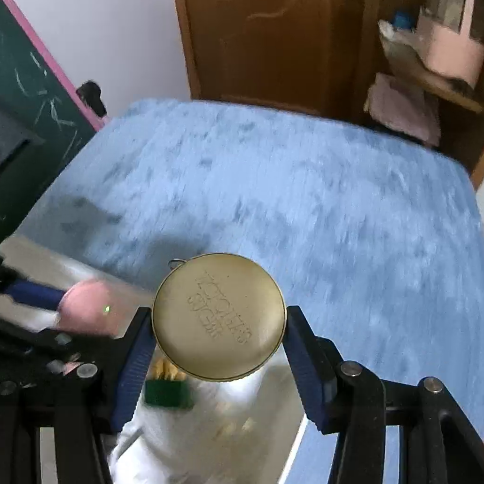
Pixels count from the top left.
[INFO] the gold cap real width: 0.05 meters
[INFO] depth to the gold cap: 0.11 meters
